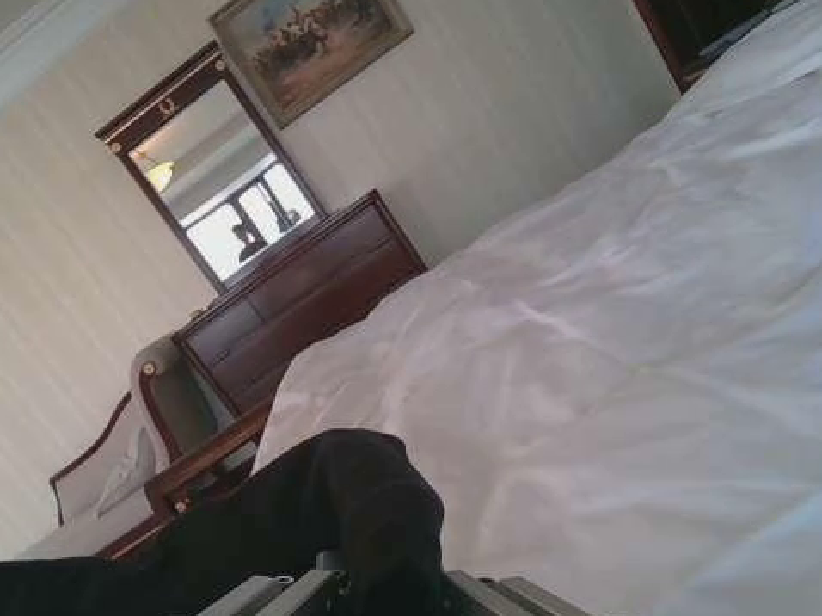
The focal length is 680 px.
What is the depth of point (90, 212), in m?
3.449
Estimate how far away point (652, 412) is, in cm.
43.9
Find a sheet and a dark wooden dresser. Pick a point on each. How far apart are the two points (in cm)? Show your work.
Sheet: at (644, 388), depth ≈ 47.7 cm
Dark wooden dresser: at (322, 284), depth ≈ 307.8 cm
Difference in the image plane ≈ 63.7 cm
Depth difference = 307.8 − 47.7 = 260.1 cm
Total distance = √(difference in the image plane² + depth difference²) = √(63.7² + 260.1²) = 267.8 cm
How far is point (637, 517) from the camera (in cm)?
36.7
